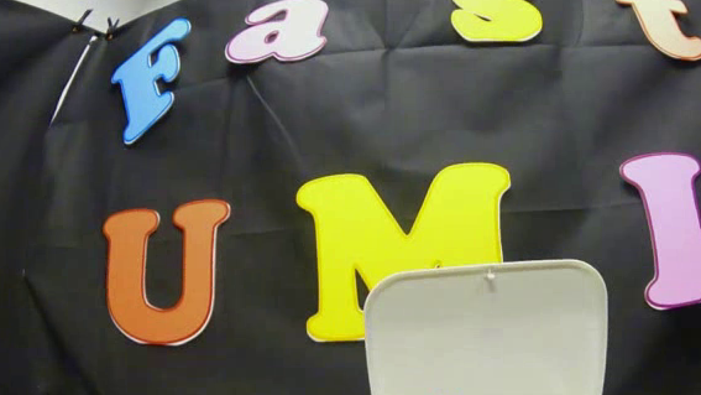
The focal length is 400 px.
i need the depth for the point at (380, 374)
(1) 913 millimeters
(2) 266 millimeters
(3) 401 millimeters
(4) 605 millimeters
2
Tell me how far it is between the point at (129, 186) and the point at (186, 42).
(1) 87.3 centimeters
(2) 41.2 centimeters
2
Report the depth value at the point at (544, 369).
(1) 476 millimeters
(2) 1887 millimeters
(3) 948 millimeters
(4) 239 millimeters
4
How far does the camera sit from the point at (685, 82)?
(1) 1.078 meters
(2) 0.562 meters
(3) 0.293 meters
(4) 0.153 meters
2
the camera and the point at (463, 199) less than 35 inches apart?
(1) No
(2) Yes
2
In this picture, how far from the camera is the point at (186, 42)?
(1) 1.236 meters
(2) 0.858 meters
2
